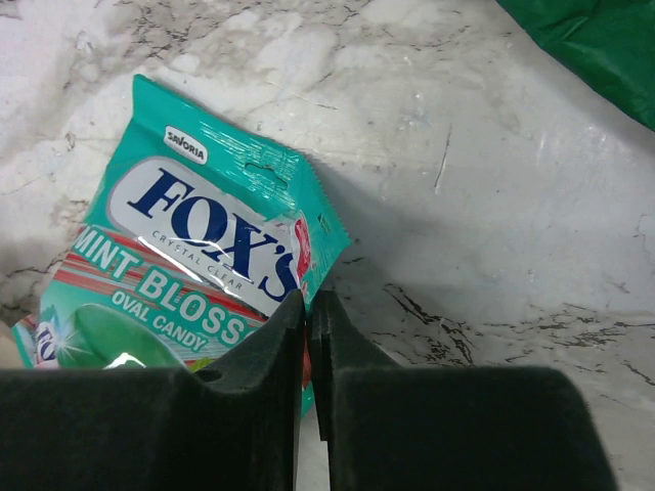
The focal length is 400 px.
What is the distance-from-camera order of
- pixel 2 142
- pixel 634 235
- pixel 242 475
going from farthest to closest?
1. pixel 2 142
2. pixel 634 235
3. pixel 242 475

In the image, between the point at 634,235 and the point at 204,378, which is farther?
the point at 634,235

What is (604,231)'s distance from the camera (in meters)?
0.122

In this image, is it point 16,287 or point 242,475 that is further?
point 16,287

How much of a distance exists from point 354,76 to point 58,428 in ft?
0.442

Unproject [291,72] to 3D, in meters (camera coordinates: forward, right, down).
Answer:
(0.148, -0.014, -0.065)

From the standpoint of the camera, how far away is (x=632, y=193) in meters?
0.117

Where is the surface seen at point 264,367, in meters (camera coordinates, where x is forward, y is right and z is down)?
(0.078, -0.013, 0.023)

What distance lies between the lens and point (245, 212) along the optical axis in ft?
0.507

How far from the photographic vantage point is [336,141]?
147mm

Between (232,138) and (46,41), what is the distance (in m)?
0.114

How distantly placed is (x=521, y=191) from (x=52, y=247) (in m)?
0.229

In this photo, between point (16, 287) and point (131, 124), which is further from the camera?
point (16, 287)

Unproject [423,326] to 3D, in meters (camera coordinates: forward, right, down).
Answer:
(0.148, 0.035, 0.029)

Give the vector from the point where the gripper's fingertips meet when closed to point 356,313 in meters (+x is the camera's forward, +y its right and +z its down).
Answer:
(0.008, 0.017, 0.008)

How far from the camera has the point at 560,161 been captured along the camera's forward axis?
0.122 meters

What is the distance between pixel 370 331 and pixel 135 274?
0.297 feet

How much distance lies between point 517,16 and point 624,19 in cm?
2.4

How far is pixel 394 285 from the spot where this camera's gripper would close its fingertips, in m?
0.031

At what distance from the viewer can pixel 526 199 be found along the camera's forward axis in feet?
0.419

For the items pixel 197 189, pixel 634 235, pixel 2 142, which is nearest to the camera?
pixel 634 235

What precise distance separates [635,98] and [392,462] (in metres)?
0.110

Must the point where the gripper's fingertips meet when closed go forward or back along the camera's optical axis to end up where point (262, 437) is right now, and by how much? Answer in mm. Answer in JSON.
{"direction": "back", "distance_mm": 83}

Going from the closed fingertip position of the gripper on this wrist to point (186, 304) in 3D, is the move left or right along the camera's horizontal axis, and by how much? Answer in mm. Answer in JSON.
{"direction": "left", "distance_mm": 45}

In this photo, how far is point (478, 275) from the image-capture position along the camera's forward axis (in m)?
0.138

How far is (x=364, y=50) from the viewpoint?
0.449 feet

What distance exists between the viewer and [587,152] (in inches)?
4.70
